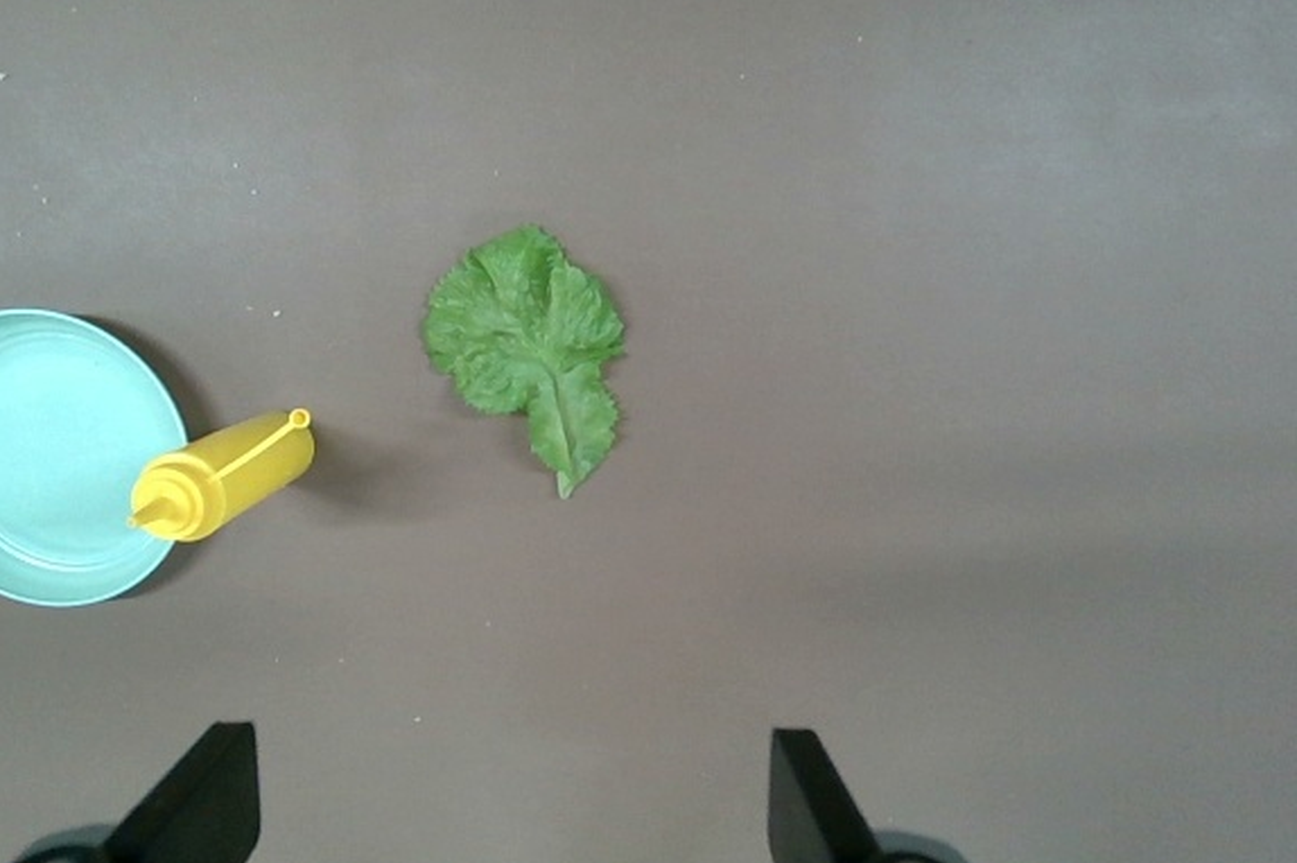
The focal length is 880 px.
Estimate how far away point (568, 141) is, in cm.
53.9
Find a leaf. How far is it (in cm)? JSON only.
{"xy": [520, 326], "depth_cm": 54.7}
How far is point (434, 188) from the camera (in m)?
0.547
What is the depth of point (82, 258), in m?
0.564
